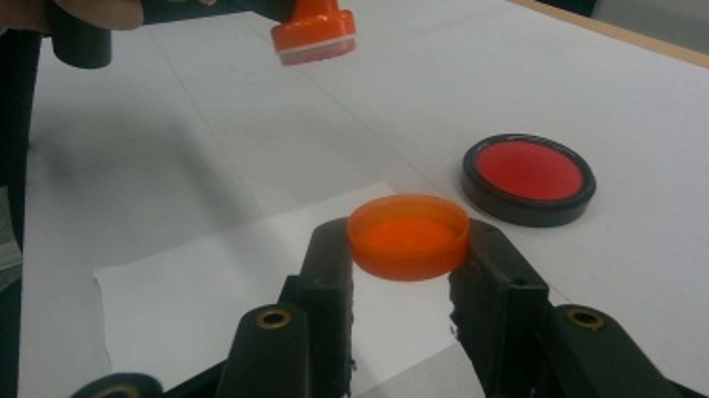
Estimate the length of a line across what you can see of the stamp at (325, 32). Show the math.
True size ≈ 2.4 cm
Opposite edges: (272, 32), (354, 32)
Apparent size = 354 - 272 = 82 px
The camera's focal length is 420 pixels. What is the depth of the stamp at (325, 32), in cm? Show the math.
Distance from the camera = focal length * true size / apparent size = 420 * 2.4 / 82 = 12.3 cm
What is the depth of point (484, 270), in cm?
8.0
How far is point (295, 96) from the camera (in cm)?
31.1
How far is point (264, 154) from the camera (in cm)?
25.7
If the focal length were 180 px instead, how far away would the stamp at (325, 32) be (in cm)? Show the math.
Distance from the camera = focal length * true size / apparent size = 180 * 2.4 / 82 = 5.3 cm
